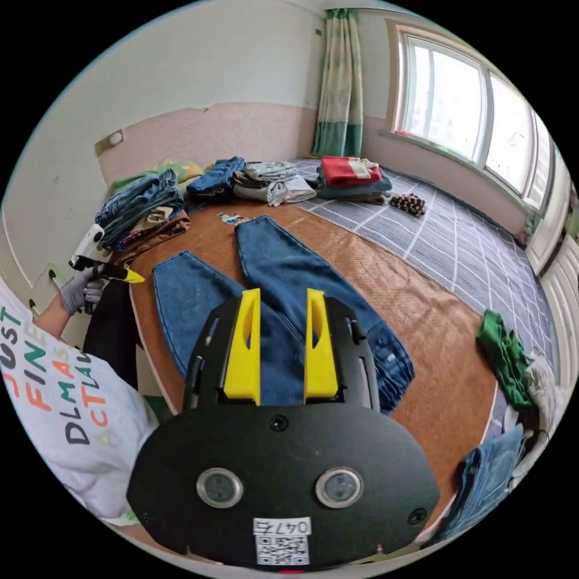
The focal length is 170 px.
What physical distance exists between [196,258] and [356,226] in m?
0.576

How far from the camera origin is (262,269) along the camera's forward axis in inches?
17.09

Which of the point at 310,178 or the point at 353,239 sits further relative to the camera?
the point at 310,178

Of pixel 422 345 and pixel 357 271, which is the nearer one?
pixel 422 345

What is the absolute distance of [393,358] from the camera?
0.286 metres

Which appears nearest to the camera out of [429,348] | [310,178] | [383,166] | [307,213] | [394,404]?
[394,404]

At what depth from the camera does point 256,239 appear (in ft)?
1.710

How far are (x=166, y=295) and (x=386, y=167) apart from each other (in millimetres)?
2182

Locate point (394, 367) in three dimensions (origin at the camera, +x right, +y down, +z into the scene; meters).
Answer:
(0.197, 0.139, 0.275)

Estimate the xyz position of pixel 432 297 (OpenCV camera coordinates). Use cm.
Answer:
(42.2, 0.7, 40.8)

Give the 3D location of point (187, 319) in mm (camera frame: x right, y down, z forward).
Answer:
(-234, 56, 336)

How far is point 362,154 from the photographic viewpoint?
145.7 cm

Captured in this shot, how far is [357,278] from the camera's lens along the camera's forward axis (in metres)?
0.443

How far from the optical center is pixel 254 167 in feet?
2.269

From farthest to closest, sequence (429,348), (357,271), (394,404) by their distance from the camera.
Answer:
(357,271) → (429,348) → (394,404)

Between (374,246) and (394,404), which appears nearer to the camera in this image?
(394,404)

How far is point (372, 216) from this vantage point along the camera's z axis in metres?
0.662

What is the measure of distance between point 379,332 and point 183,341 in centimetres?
41.5

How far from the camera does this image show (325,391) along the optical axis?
61 mm

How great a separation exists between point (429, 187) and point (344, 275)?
173.1 centimetres

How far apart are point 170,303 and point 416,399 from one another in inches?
23.63

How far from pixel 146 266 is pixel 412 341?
83.6cm

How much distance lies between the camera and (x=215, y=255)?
48.9cm
